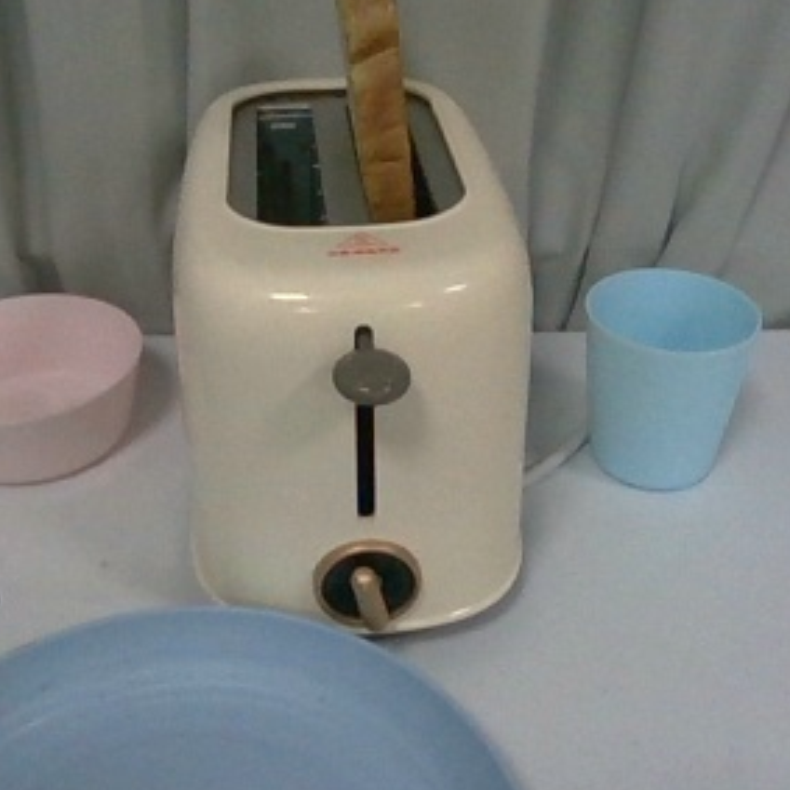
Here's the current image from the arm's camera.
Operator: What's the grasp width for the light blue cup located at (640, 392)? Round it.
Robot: I'd say 6 cm.
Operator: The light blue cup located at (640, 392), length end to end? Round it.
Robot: 10 cm or so.
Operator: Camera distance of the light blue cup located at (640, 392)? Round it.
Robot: Roughly 48 cm from the viewpoint.
